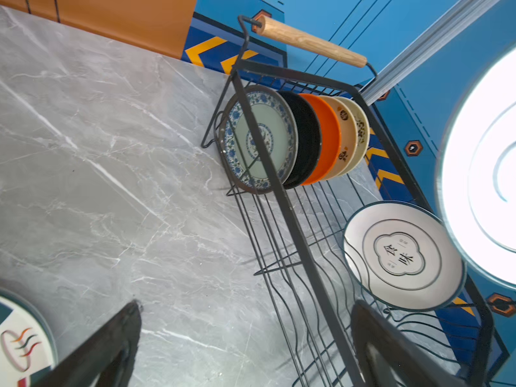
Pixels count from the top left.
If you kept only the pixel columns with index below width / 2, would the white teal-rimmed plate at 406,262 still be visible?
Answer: no
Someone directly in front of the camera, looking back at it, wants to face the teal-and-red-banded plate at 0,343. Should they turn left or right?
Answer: right
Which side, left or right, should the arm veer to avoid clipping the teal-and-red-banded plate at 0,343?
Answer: right
